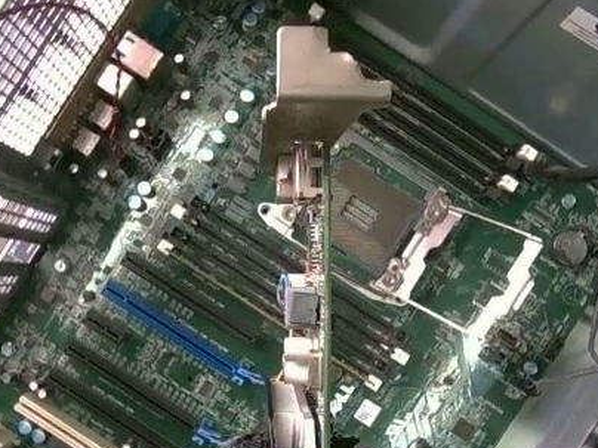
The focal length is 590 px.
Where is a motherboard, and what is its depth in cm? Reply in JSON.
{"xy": [128, 367], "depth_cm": 34.1}
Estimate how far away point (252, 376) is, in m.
0.33
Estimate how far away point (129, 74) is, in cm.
31.5
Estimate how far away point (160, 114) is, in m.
0.34
